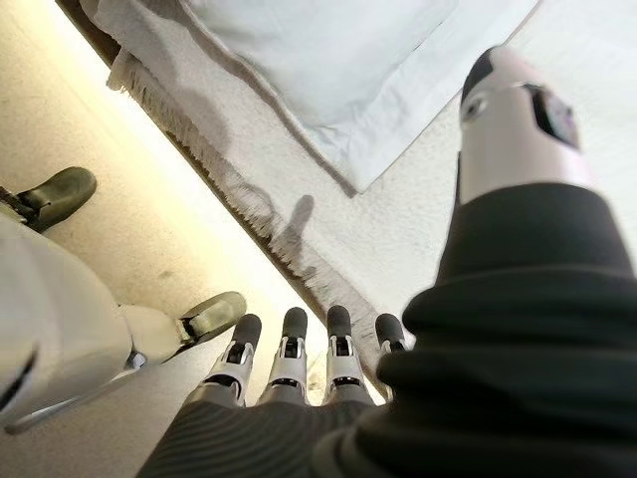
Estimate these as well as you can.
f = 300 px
Q: Report the depth value at the surface at [227, 173].
A. 351 millimeters
B. 604 millimeters
C. 1041 millimeters
D. 1794 millimeters
A: A
Q: Report the depth value at the surface at [111, 184].
A. 1261 millimeters
B. 827 millimeters
C. 356 millimeters
D. 543 millimeters
A: D
Q: Report the depth value at the surface at [417, 162].
A. 144 millimeters
B. 70 millimeters
C. 296 millimeters
A: C
Q: Report the depth value at the surface at [582, 123].
A. 454 millimeters
B. 244 millimeters
C. 846 millimeters
D. 1577 millimeters
A: B
Q: Report the depth value at the surface at [333, 51].
A. 400 millimeters
B. 244 millimeters
C. 149 millimeters
A: B
Q: Report the depth value at the surface at [110, 232].
A. 1135 millimeters
B. 531 millimeters
C. 249 millimeters
A: B
